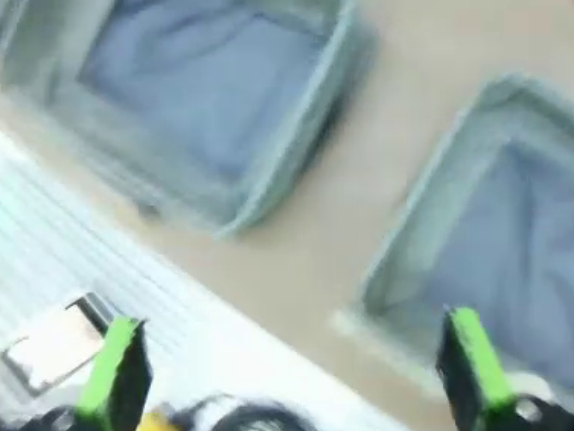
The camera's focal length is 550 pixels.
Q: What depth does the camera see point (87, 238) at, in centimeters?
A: 70 centimeters.
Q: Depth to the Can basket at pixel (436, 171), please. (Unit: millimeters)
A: 390 millimeters.
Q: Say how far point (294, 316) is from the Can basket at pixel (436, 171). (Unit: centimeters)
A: 18 centimeters.
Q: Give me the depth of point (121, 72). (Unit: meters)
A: 0.53 meters.
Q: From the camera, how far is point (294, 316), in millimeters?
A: 485 millimeters.
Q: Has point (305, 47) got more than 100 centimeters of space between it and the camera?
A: No.
